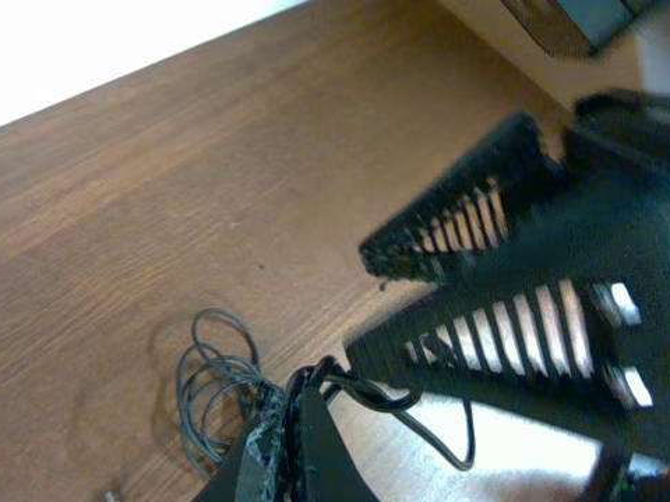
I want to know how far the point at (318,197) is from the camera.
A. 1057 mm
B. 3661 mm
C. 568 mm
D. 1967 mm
C.
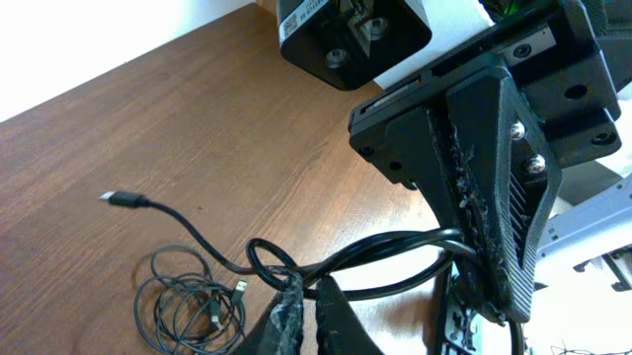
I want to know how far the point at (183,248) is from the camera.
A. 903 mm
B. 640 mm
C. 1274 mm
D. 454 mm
D.
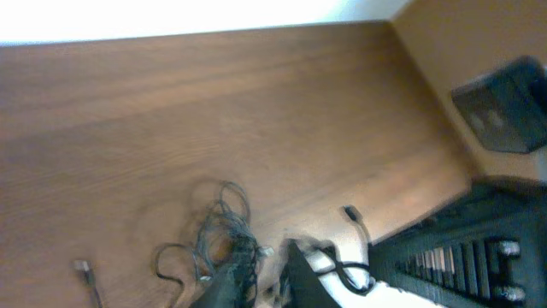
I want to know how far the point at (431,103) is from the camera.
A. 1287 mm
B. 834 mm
B.
